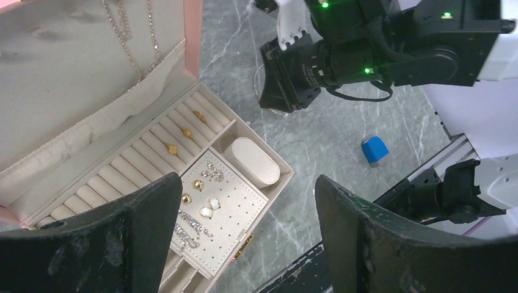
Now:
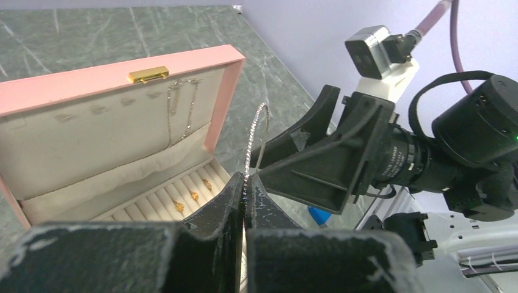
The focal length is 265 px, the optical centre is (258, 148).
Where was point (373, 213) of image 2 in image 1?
[431, 167]
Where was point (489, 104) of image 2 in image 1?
moved
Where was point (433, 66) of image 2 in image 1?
out of view
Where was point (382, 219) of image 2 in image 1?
[441, 174]
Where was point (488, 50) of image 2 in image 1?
out of view
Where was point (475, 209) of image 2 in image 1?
moved
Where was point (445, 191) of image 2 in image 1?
moved
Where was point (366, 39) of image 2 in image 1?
out of view
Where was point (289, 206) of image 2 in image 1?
[343, 137]
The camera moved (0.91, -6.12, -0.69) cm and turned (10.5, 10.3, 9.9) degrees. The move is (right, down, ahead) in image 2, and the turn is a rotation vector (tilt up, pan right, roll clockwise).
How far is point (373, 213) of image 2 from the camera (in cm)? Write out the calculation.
In image 1: (431, 167)
Lens distortion: small
Without the rotation = (431, 167) rotated by (-10.5, -10.3, -9.9) degrees = (377, 188)
Parallax in y = 188 - 213 = -25 px
Pixels from centre = 188 - 148 = 40 px
Depth = (focal length * move down - pixels from centre * move ahead) / parallax = (265 * (-6.12) - 40 * (-0.69)) / (-25) = (-1621.8 - (-27.6)) / (-25) = -1594.2 / (-25) = 63.8 cm
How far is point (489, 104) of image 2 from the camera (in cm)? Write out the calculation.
In image 1: it moved, so can't triangulate
Estimated depth: about 20.2 cm
